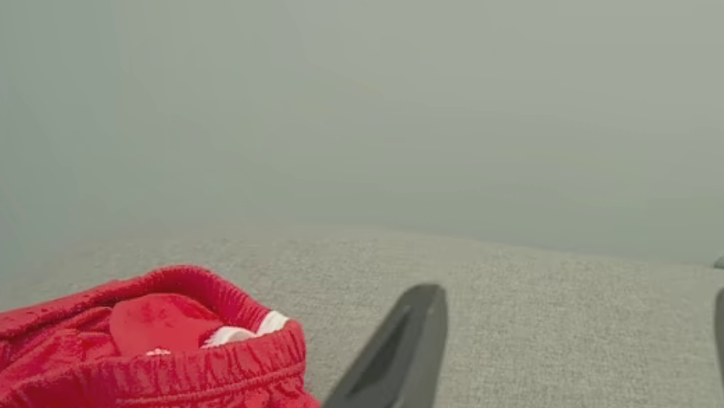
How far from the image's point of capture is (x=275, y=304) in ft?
1.22

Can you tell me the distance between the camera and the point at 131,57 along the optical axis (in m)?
0.79

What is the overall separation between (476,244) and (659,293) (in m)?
0.12

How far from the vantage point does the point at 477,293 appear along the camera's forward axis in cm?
37.4

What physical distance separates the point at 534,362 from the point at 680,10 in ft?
1.49

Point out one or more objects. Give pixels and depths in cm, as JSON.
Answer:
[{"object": "plain pale wall", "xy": [502, 3], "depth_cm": 65.8}]

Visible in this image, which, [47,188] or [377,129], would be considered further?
[47,188]

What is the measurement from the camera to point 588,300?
1.204 feet

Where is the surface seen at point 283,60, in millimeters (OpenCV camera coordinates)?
(-72, -143, 745)

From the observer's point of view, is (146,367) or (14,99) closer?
(146,367)

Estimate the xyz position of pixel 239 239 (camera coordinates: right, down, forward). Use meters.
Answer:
(-0.071, 0.022, 0.451)

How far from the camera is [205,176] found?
0.82 m

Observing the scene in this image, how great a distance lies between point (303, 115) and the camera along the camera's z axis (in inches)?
30.02

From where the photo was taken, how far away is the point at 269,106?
76.9 centimetres

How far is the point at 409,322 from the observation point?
0.311ft

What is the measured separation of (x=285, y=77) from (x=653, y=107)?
37.7cm

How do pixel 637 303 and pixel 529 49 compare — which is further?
pixel 529 49

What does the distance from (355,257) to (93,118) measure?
1.667ft
